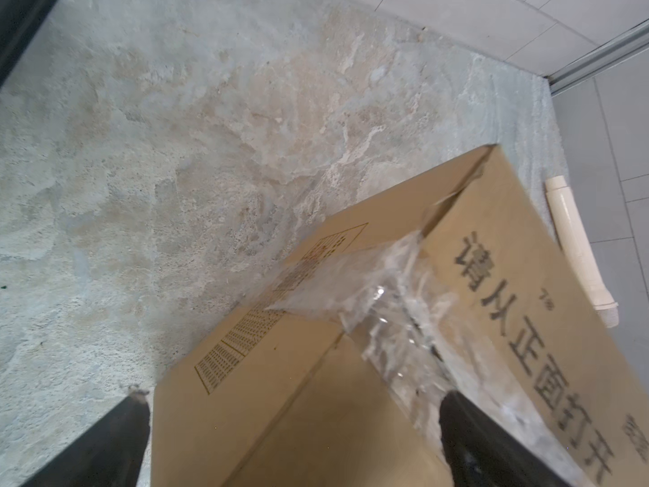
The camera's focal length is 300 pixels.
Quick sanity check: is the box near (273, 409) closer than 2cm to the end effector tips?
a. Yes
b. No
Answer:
a
